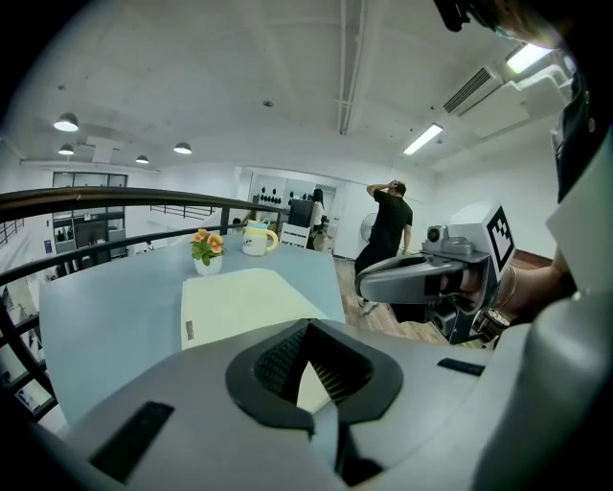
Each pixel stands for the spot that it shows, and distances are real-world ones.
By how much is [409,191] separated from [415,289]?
4.518 m

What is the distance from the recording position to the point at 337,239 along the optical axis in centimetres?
397.1

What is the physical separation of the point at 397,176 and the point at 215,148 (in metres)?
5.580

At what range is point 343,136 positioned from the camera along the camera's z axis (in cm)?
331.4

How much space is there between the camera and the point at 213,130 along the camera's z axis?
3.469 m

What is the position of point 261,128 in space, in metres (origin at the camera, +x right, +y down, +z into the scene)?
(-1.330, -3.514, 3.474)

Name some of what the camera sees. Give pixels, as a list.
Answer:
- folder (243,297)

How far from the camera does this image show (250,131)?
3511mm

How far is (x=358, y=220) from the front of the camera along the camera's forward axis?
12.341 feet

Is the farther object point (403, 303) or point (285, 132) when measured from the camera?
point (285, 132)

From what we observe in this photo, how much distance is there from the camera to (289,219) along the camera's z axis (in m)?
2.371

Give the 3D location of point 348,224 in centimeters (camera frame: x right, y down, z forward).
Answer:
(115.7, -62.1, 384.9)

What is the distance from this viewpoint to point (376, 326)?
4.775ft

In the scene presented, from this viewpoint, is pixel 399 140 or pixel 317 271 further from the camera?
pixel 399 140

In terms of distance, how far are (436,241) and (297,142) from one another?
447.7 cm

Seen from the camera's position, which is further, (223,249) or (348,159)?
(348,159)

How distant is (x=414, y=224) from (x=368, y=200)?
1480 millimetres

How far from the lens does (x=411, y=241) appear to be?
3521 millimetres
